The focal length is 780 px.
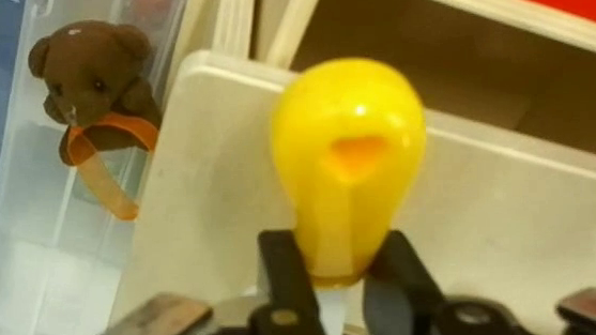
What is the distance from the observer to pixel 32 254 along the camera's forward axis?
366 mm

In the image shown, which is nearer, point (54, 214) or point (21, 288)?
point (54, 214)

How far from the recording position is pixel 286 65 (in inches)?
7.05

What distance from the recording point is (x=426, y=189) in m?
0.18

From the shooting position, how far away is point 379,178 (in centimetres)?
14.8

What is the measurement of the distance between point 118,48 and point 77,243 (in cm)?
12.8

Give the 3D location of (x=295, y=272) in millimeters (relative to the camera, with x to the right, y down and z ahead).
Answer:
(-1, 20, 147)

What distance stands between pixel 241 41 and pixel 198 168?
35 mm

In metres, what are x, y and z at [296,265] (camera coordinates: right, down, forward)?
(0.000, 0.019, 0.150)

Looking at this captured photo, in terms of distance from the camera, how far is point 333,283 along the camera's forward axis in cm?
16.8

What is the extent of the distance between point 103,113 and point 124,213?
4.8cm

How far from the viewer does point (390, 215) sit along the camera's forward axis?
15.8 cm

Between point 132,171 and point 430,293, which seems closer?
point 430,293

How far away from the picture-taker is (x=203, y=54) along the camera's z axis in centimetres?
17.1

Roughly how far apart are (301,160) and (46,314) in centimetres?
28.7

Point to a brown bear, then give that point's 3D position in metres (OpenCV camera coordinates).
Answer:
[94, 76], at (-0.070, -0.031, 0.265)

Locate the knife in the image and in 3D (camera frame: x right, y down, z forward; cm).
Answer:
[347, 120], at (0.8, -0.8, 14.2)

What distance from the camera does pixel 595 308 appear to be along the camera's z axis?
13.2cm

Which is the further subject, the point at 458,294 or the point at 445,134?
the point at 458,294
